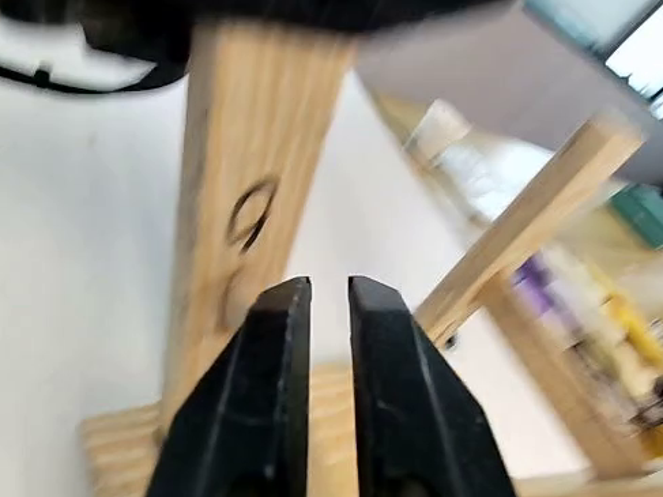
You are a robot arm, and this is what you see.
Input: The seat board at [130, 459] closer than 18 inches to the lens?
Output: Yes.
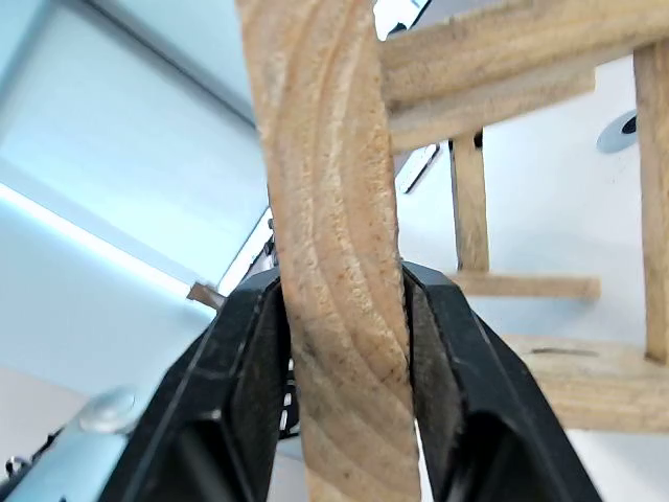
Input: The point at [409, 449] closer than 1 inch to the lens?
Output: No.
